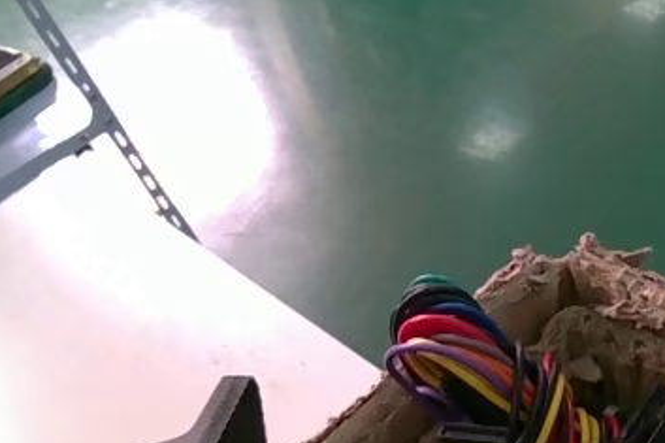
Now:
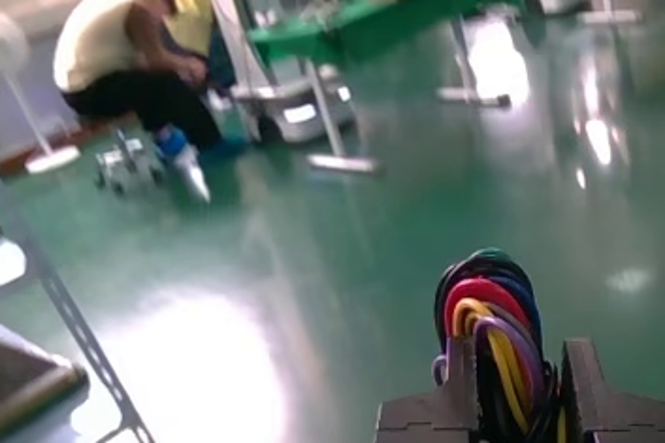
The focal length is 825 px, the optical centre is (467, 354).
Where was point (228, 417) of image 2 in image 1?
[215, 131]
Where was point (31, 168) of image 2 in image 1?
out of view
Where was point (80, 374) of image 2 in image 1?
[43, 70]
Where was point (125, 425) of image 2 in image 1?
[98, 125]
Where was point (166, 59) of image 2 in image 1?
out of view
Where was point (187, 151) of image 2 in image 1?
out of view
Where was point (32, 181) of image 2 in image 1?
out of view
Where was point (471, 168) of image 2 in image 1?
out of view
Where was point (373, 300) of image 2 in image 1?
[370, 1]
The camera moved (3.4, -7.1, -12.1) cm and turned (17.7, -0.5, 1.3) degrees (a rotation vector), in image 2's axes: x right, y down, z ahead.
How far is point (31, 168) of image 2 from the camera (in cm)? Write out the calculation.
Match in image 1: out of view, so can't triangulate
Depth ≈ 566.7 cm
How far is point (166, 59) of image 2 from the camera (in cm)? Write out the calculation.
Match in image 1: out of view, so can't triangulate
Depth ≈ 449.1 cm
